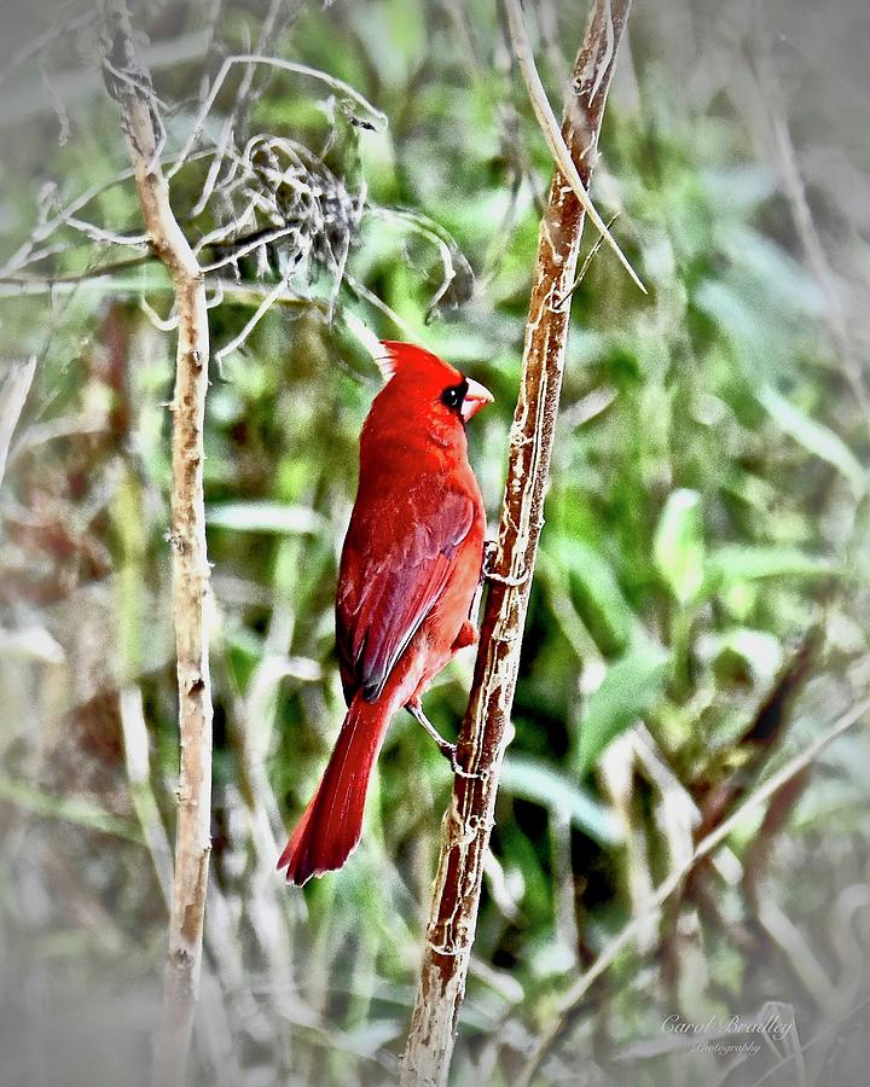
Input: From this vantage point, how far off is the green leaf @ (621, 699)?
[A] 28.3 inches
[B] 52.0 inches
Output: A
